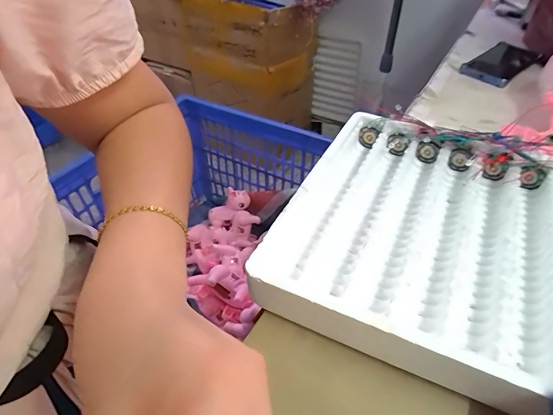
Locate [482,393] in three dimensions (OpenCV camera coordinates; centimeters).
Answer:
(12.3, 11.1, 20.9)

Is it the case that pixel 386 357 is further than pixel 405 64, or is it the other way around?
pixel 405 64

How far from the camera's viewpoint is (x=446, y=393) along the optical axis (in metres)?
0.227

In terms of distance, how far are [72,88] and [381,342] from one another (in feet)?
0.809

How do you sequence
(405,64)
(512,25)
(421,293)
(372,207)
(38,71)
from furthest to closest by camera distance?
(405,64) → (512,25) → (372,207) → (421,293) → (38,71)

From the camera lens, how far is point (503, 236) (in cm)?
27.4

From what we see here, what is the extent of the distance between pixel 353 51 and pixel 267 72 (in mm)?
430

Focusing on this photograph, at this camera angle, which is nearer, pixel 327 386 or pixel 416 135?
pixel 327 386

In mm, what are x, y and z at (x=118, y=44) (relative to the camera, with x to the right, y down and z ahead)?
(-96, -100, 233)

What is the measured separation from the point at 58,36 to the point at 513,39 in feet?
3.008

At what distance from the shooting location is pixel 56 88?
231 millimetres

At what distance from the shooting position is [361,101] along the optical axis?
154.8 cm

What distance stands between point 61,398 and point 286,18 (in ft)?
4.101

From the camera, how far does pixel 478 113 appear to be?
487 millimetres

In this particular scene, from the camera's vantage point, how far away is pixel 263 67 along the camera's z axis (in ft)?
4.154

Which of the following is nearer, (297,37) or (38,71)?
(38,71)

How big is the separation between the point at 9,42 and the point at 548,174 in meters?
0.414

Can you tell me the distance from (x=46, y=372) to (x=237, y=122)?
3.068ft

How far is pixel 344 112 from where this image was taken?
65.84 inches

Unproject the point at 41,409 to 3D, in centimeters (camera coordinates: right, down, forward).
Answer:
(-13.8, 12.0, 22.9)

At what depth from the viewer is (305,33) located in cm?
123.3

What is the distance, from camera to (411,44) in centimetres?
109.3

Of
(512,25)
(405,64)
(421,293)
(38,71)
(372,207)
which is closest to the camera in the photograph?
(38,71)
